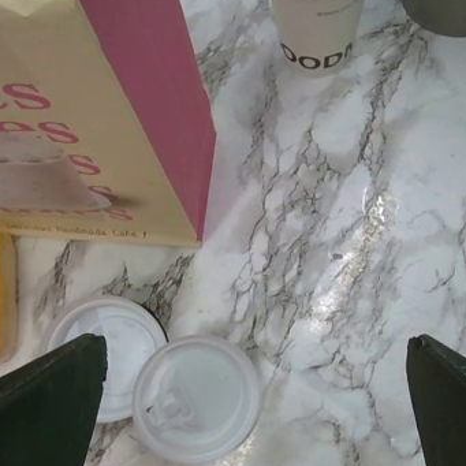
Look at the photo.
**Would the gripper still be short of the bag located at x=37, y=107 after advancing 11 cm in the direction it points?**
yes

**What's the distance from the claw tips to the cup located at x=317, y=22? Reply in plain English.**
The distance separating the cup located at x=317, y=22 from the fingertips is 33.8 cm.

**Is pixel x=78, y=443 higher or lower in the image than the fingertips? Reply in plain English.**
In the image, pixel x=78, y=443 appears lower than the fingertips.

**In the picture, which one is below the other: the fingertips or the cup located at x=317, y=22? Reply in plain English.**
The fingertips appear below the cup located at x=317, y=22 in the picture.

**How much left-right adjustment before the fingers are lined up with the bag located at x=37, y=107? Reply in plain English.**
The off-center distance of the bag located at x=37, y=107 from the gripper centerline is 11.0 cm to the left.

